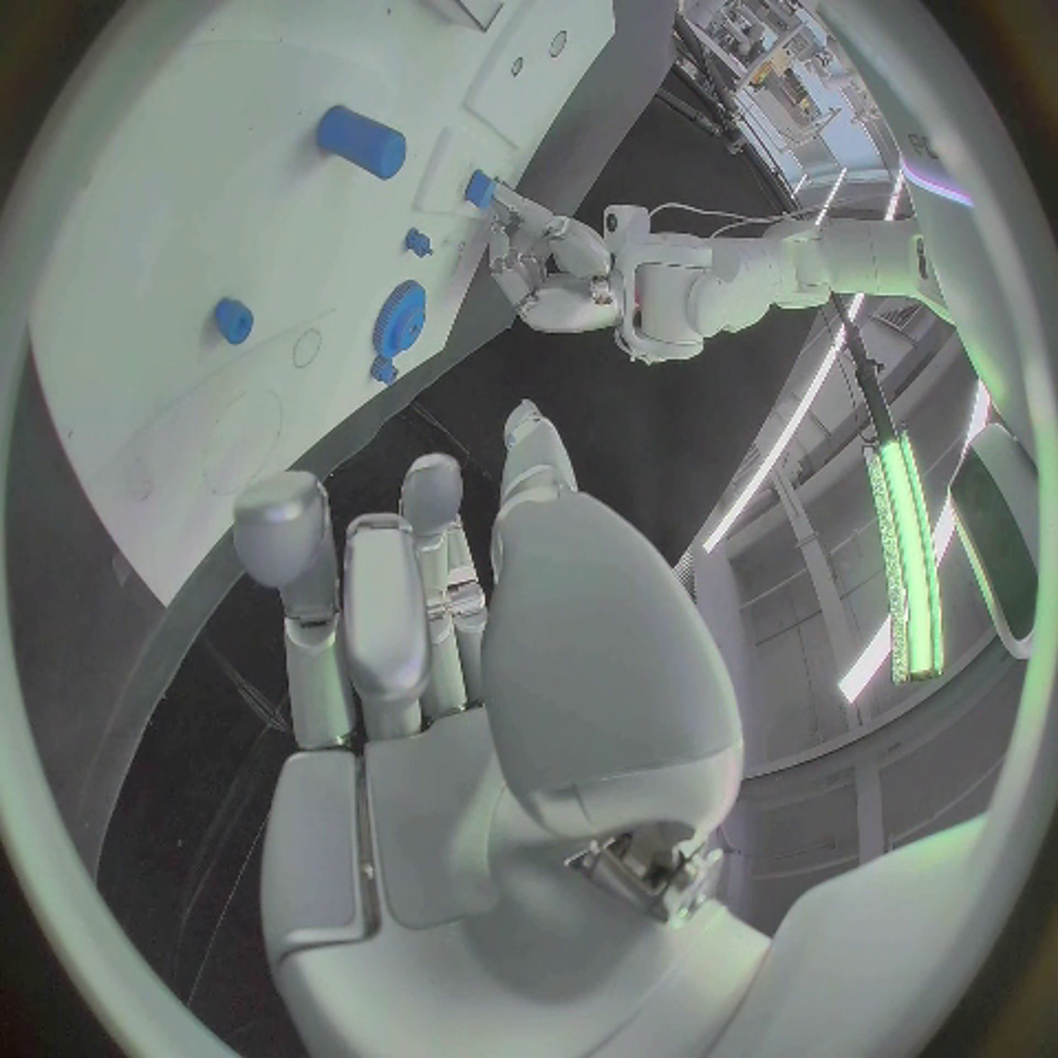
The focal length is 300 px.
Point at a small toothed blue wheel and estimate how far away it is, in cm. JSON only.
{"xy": [402, 318], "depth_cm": 22.0}
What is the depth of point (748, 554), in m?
2.465
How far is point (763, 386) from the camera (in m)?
0.761
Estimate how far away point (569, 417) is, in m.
0.962
